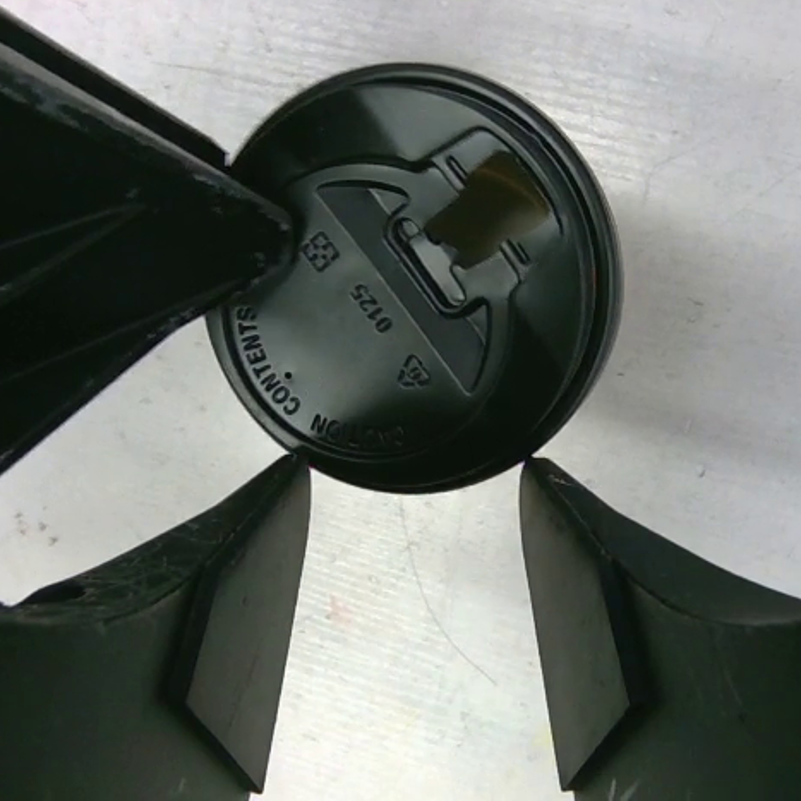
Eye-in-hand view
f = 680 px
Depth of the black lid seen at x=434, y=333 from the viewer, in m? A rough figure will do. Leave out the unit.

0.13

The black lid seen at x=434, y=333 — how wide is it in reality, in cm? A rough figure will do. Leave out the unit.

6

